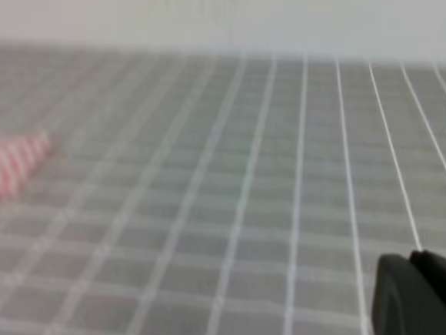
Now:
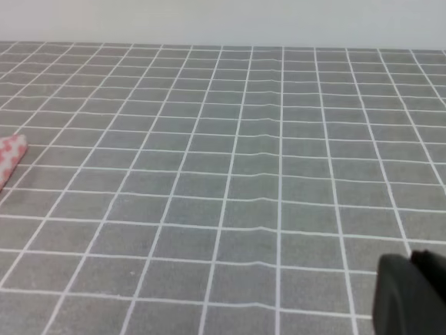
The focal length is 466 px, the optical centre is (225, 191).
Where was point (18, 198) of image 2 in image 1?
[38, 194]
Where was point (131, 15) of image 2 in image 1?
[155, 22]
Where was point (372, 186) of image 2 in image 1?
[389, 196]
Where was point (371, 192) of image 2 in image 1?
[387, 202]
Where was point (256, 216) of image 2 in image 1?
[271, 221]
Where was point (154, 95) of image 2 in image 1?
[174, 100]
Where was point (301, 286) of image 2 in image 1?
[314, 290]
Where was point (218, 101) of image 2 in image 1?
[237, 107]
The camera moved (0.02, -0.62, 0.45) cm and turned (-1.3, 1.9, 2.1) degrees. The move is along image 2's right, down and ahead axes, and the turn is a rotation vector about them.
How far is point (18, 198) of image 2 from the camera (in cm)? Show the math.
Same point in image 1: (38, 194)
Lens distortion: small
With the camera's turn undone = (38, 194) rotated by (1.3, -1.9, -2.1) degrees = (20, 191)
Shift in y = 191 - 198 = -7 px, too small to triangulate
Depth by eye ≈ 43.1 cm
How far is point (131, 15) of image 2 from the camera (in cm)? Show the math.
Same point in image 1: (155, 22)
Lens distortion: small
With the camera's turn undone = (155, 22) rotated by (1.3, -1.9, -2.1) degrees = (132, 12)
Shift in y = 12 - 15 = -3 px, too small to triangulate
Depth by eye ≈ 78.0 cm
